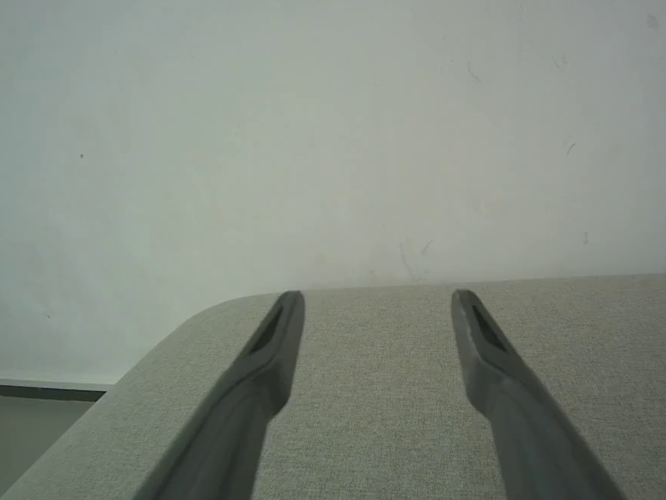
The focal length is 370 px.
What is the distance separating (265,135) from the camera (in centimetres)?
56.2

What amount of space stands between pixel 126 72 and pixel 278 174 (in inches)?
10.31

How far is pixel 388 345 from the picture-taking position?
1.122ft

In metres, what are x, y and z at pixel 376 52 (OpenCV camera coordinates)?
(0.054, -0.246, 0.458)

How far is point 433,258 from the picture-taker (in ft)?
1.886

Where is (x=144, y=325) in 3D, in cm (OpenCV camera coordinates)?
(-39.4, 16.0, 85.4)

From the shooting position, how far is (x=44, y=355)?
1.031 m

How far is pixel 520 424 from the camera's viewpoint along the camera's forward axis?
0.062 meters

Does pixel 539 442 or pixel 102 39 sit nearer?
pixel 539 442

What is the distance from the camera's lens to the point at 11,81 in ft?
2.151

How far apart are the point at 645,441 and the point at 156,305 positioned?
0.823 meters

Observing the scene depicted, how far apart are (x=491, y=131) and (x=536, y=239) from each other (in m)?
0.173

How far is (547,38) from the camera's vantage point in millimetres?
390

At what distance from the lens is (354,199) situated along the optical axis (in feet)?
1.860

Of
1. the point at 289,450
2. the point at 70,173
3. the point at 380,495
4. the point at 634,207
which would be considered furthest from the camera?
the point at 70,173

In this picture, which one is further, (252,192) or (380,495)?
(252,192)

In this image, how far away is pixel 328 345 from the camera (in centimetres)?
37.2

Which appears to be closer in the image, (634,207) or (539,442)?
(539,442)

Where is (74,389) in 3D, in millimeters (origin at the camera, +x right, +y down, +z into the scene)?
(-676, 368, 1075)

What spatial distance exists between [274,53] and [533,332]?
457 millimetres

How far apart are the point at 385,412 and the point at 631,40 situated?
18.51 inches

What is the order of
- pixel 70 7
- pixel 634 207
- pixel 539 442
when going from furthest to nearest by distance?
1. pixel 70 7
2. pixel 634 207
3. pixel 539 442

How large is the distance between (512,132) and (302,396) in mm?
395
